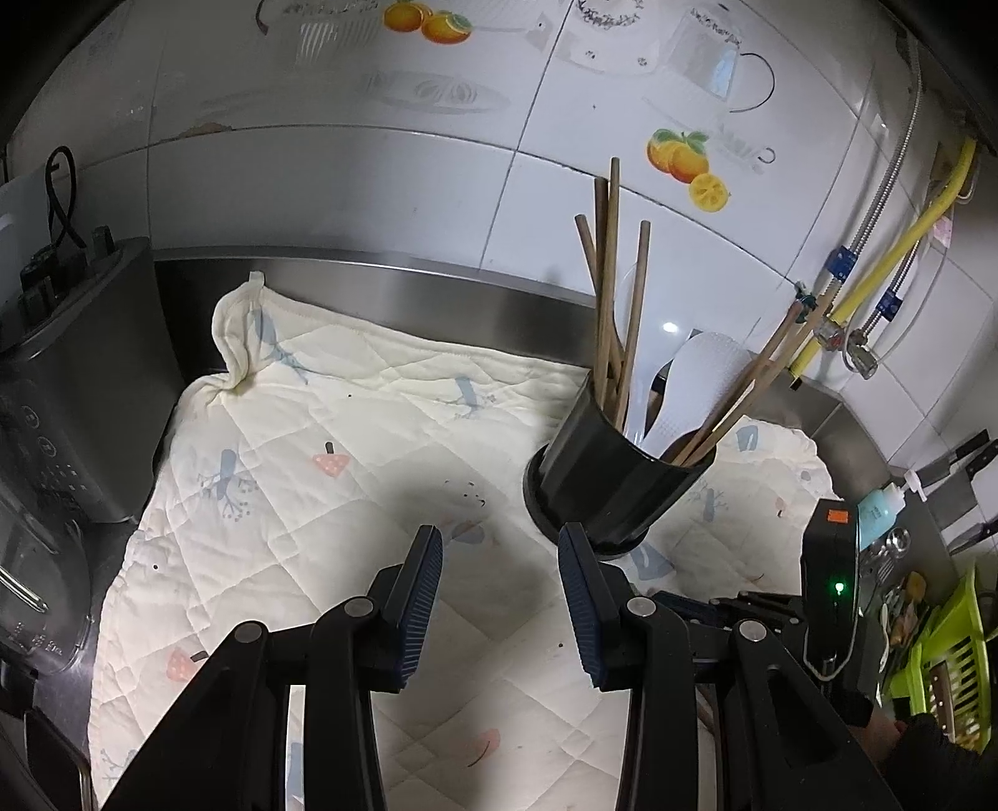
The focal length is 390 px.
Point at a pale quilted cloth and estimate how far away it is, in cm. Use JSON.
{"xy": [272, 528], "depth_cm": 21.8}
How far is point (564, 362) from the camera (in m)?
0.358
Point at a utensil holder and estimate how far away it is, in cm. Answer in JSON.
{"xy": [591, 477], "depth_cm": 23.5}
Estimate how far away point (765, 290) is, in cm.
34.0
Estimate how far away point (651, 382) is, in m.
0.267
